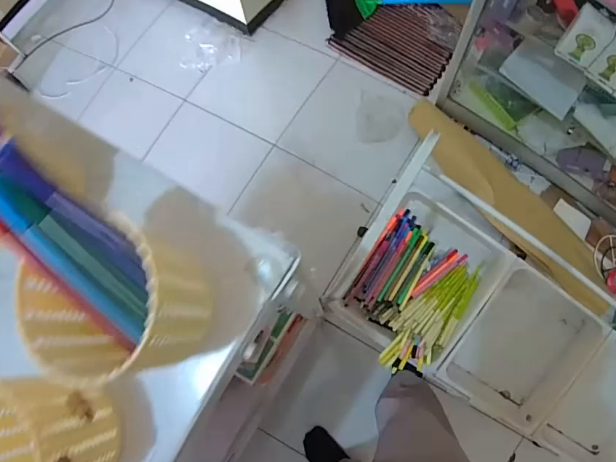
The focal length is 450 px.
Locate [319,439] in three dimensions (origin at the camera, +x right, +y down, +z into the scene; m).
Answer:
(0.025, 0.599, 1.196)

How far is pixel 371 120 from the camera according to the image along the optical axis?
1.38 meters

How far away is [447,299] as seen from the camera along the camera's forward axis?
89.1cm

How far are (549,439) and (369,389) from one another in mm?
626

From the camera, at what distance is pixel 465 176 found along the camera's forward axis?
1285 mm

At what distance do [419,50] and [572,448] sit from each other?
1329mm

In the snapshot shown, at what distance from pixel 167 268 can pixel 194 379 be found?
0.07 metres

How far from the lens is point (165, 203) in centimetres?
29.9

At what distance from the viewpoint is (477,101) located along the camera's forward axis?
49.44 inches

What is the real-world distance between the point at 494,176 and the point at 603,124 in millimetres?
365

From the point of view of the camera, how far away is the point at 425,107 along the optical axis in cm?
133.4

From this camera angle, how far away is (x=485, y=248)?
920 millimetres

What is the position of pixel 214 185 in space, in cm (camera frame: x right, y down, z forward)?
(-31.1, -15.4, 146.7)

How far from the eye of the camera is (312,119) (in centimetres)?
145.9

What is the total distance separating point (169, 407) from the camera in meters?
0.27

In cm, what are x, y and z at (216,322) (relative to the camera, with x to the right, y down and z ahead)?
(-5.9, 5.7, 27.9)
